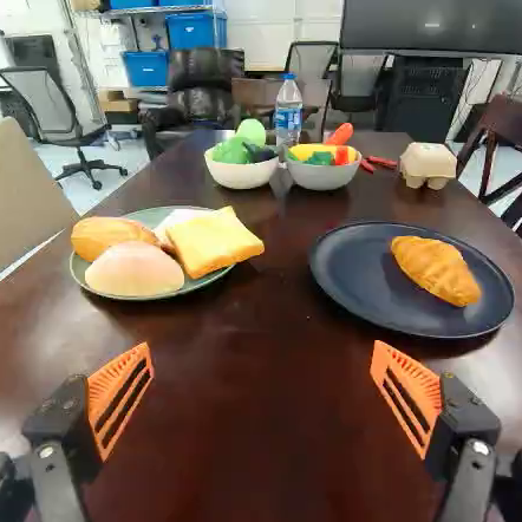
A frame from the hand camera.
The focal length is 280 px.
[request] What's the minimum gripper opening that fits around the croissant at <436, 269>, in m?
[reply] about 0.070 m
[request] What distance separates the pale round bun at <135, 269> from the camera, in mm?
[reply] about 327 mm
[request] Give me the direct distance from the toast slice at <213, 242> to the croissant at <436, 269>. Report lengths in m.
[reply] about 0.295 m
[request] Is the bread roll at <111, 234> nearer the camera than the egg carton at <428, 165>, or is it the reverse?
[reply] the bread roll
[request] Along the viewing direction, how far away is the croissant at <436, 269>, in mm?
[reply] about 354 mm
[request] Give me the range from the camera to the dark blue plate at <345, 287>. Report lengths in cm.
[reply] about 37.1 cm
